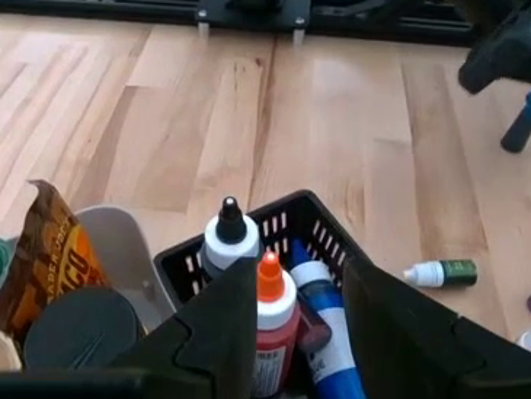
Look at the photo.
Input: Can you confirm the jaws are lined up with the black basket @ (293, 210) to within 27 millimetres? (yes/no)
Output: no
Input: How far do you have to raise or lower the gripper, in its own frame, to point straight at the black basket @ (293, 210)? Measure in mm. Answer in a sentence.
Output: In the gripper frame, the vertical correction needed to align with the black basket @ (293, 210) is 58 millimetres down.
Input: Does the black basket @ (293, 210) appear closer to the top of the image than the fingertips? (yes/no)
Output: Yes.
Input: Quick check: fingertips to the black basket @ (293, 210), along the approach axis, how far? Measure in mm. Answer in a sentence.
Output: Along where the gripper points, the separation between its tips and the black basket @ (293, 210) is 197 millimetres.
